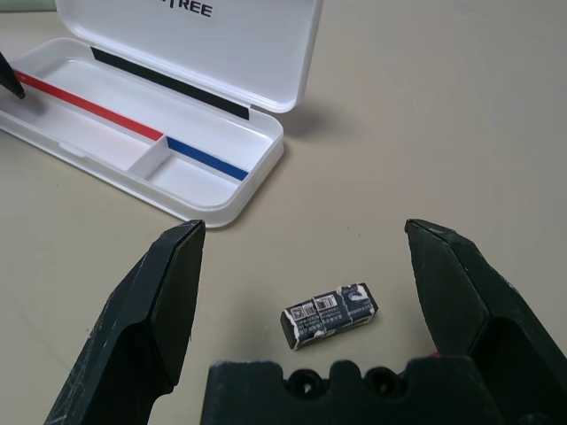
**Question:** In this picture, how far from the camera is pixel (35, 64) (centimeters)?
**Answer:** 25.0 cm

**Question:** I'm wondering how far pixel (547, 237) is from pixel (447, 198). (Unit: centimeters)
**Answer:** 6.0 cm

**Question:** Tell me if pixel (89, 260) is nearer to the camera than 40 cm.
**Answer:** yes

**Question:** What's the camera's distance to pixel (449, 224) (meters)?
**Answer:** 0.204 m

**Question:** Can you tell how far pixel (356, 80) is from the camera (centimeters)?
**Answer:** 28.2 cm

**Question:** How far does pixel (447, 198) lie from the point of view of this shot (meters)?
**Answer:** 0.216 m

